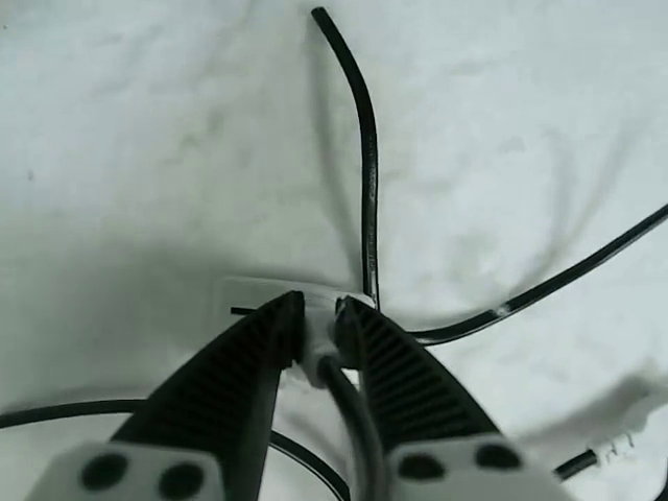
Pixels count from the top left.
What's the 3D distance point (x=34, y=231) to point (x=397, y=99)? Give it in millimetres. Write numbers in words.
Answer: One hundred eighteen millimetres
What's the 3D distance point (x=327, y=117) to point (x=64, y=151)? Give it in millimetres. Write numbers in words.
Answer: Eighty millimetres
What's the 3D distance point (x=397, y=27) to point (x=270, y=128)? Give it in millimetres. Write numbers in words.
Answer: Fifty-five millimetres
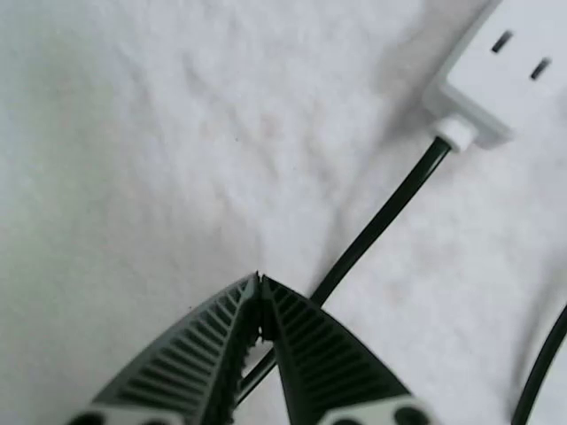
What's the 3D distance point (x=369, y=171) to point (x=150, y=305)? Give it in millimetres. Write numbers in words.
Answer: One hundred millimetres
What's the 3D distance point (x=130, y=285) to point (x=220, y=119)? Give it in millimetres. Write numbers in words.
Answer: Seventy-five millimetres
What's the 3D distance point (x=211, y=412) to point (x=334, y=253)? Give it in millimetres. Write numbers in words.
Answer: Seventy-seven millimetres
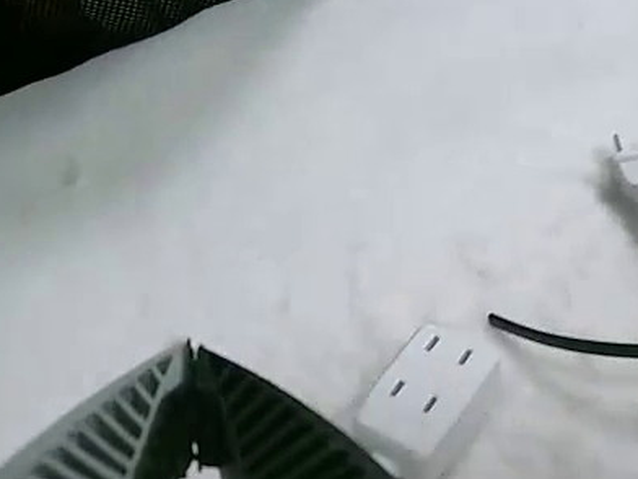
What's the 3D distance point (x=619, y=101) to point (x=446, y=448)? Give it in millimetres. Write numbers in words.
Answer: One hundred seventy-four millimetres
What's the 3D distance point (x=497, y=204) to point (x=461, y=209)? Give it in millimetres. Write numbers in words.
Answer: Fourteen millimetres
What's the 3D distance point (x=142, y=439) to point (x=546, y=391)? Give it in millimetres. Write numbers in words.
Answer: One hundred eighty-one millimetres
